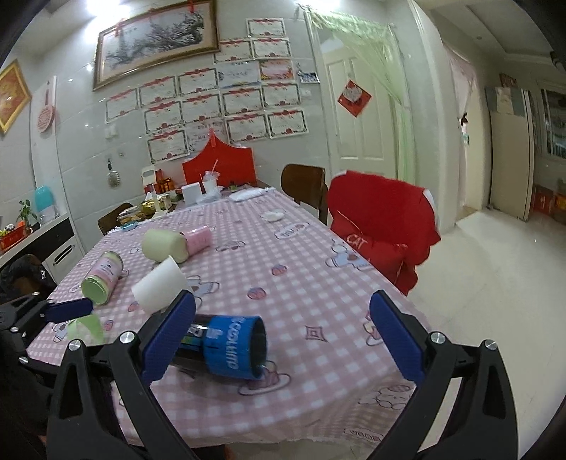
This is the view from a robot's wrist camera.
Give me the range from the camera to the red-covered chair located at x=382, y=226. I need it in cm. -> ~58.3 centimetres
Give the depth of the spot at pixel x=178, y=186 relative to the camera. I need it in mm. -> ~1335 millimetres
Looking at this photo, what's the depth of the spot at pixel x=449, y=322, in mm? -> ~904 millimetres
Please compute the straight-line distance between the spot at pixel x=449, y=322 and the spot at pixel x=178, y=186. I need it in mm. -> ~1904 millimetres
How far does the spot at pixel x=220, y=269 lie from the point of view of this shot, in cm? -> ~40.6 centimetres
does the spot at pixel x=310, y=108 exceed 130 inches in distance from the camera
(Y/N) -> N
